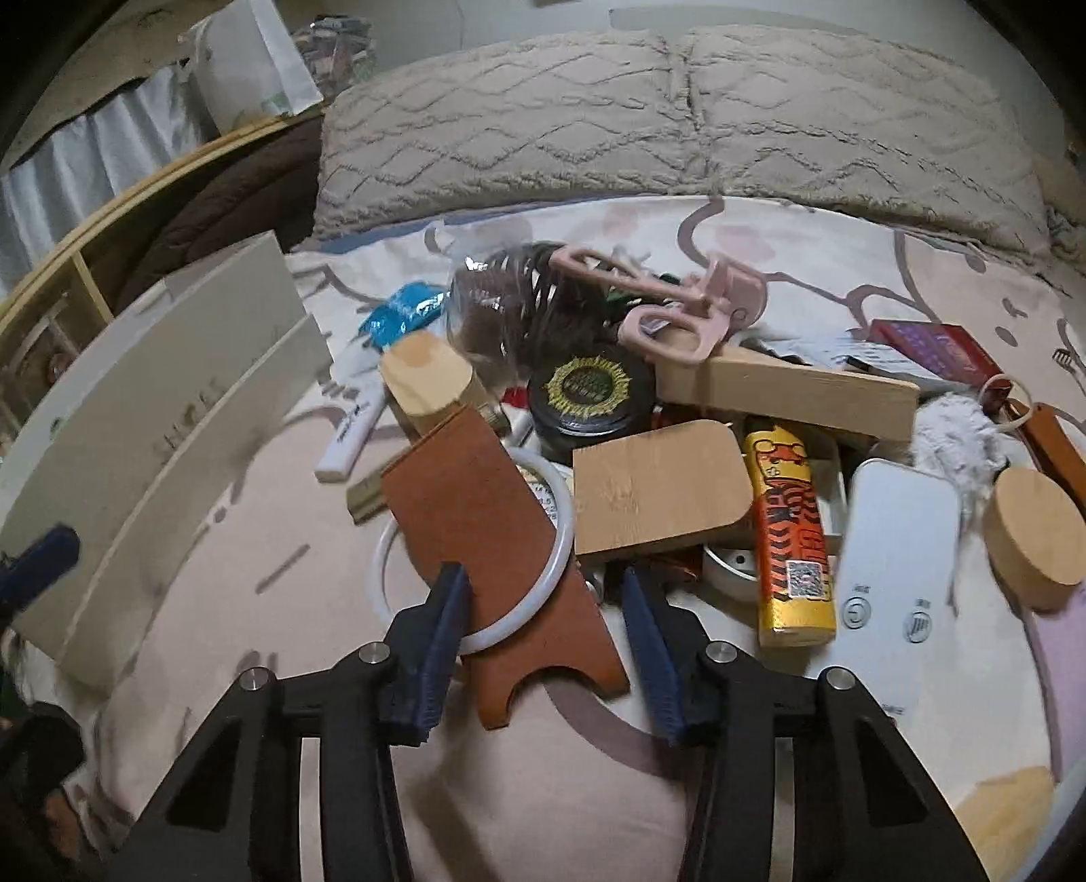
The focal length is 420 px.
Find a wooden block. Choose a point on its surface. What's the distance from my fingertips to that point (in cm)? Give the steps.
Where the fingertips would meet: pixel (550, 582), depth ≈ 12.9 cm
Wooden block: pixel (677, 485), depth ≈ 11.9 cm
Ahead = object depth - fingertip depth = 11.9 - 12.9 = -1.0 cm
Right of the fingertips ≈ 3.7 cm
Down from the fingertips ≈ -3.1 cm
Distance = √(ahead² + right² + down²) = √((-1.0)² + 3.7² + (-3.1)²) = 4.9 cm
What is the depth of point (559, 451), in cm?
15.2
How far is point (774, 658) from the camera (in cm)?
9.9
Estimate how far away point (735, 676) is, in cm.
6.9
